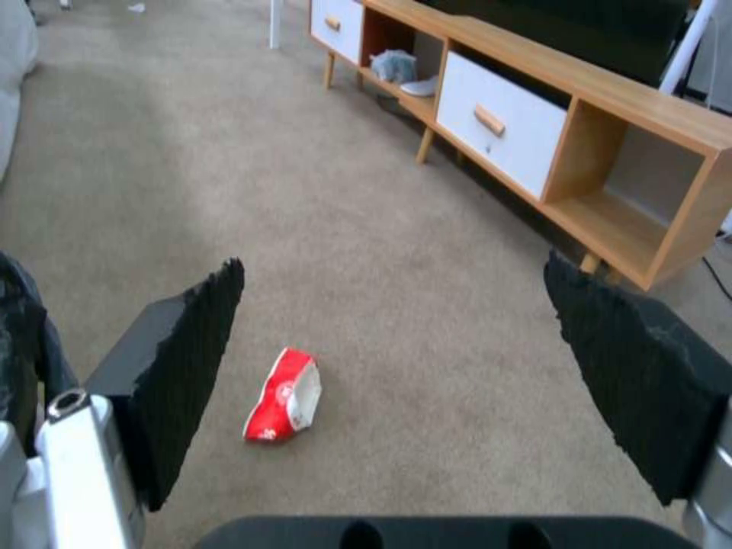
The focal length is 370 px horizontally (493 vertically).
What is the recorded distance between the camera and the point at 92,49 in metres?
1.837

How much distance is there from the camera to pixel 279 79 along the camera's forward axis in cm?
193.3

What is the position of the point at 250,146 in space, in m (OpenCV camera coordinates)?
(-0.430, -0.351, 1.367)

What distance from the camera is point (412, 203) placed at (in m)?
1.256

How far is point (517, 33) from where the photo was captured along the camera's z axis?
4.498ft

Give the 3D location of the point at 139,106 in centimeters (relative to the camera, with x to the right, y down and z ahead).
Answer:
(-90.6, -50.0, 147.2)

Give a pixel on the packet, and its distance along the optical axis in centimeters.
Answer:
(284, 394), 66.4 centimeters

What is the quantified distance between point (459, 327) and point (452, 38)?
74.4 centimetres

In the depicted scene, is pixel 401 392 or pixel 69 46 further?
pixel 69 46

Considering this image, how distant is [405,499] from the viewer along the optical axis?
60.4 cm

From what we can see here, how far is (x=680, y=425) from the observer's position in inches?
3.06

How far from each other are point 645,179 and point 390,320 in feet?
2.652

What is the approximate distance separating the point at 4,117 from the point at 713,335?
210.6 centimetres

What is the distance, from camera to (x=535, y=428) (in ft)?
2.385

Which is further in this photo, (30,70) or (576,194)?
(30,70)

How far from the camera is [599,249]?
90.6 cm

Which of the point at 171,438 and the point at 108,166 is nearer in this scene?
the point at 171,438

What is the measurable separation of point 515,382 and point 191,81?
170.6cm
